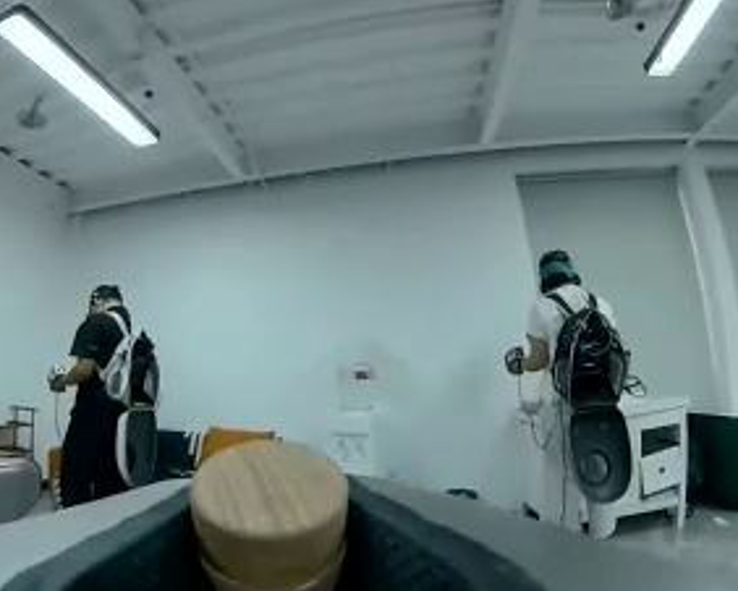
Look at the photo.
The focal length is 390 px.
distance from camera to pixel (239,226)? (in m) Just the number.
2.9
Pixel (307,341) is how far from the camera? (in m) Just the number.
2.7
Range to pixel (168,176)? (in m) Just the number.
2.9
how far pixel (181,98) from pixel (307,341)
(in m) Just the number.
1.8
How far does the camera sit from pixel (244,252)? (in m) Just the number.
2.9
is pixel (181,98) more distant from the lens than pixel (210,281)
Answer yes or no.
No.
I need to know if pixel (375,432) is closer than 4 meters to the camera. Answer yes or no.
Yes.
